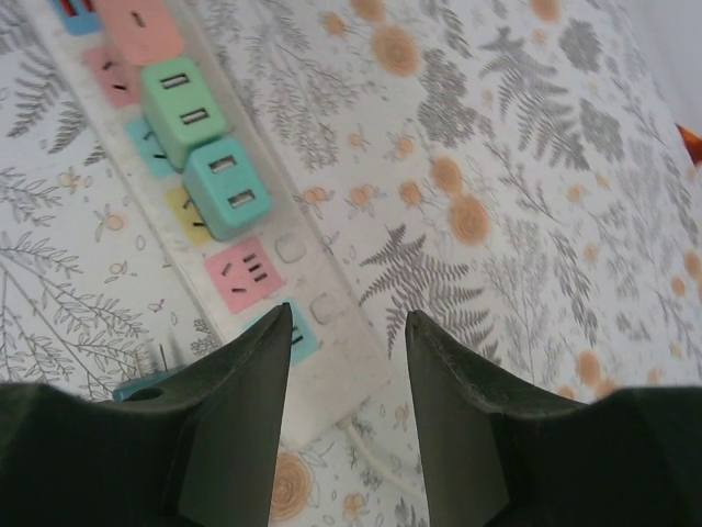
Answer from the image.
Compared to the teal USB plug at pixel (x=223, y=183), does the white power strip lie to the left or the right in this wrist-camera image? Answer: Right
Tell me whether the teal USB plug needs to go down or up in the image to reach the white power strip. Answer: Down
